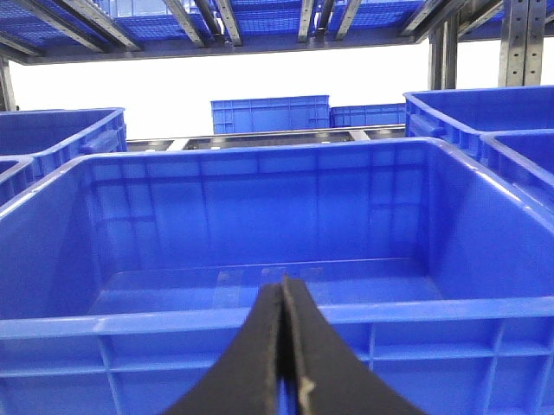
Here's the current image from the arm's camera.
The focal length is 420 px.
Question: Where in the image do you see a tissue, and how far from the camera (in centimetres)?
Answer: Tissue not found.

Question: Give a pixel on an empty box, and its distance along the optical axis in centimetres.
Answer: (199, 325), 21.0 centimetres

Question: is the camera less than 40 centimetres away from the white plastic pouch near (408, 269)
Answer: Can't see any white plastic pouch.

